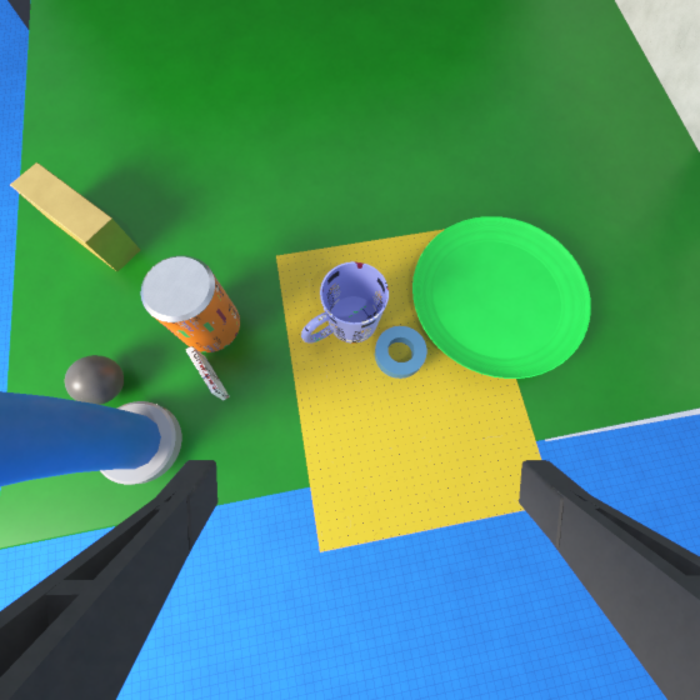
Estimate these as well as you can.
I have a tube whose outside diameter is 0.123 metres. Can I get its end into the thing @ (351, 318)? Nope.
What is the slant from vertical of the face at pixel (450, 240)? 66°.
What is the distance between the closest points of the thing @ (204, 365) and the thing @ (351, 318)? 0.106 metres.
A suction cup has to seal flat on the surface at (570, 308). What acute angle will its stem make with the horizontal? 69°.
